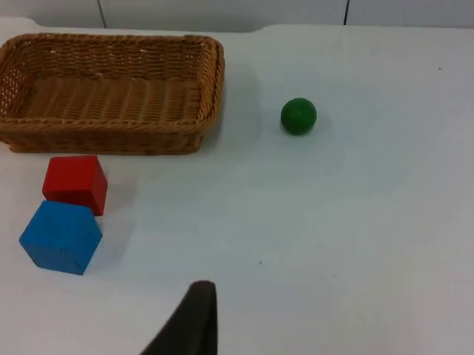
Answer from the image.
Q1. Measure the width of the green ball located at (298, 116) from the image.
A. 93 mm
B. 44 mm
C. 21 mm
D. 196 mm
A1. B

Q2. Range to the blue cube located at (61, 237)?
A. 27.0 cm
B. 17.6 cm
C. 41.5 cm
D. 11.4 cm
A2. C

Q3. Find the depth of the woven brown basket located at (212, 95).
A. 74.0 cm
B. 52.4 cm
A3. B

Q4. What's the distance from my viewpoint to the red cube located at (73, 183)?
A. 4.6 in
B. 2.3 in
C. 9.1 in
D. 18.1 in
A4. D

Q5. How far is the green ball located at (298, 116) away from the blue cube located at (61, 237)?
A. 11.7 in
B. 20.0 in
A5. A

